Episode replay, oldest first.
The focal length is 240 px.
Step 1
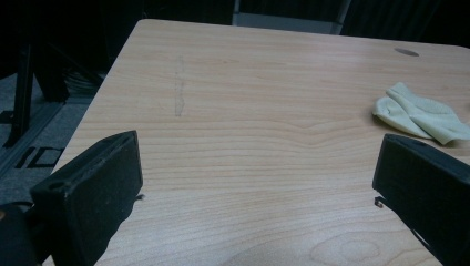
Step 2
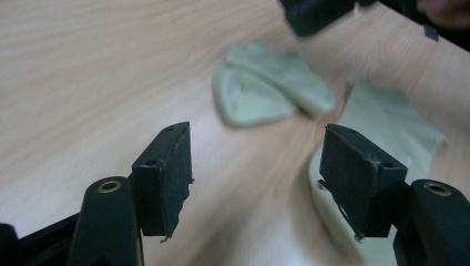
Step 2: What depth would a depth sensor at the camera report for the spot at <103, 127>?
About 5.9 in
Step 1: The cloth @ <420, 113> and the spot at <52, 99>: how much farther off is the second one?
About 36.5 in
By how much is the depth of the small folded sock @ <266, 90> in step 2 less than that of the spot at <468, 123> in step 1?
2.9 in
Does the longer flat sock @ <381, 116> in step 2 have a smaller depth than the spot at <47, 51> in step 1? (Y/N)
Y
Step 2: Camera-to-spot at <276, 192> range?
About 6.0 in
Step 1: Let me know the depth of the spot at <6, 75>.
About 52.1 in
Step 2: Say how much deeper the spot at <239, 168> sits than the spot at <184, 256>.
About 1.4 in
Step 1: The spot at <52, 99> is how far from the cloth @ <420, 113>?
About 57.5 in
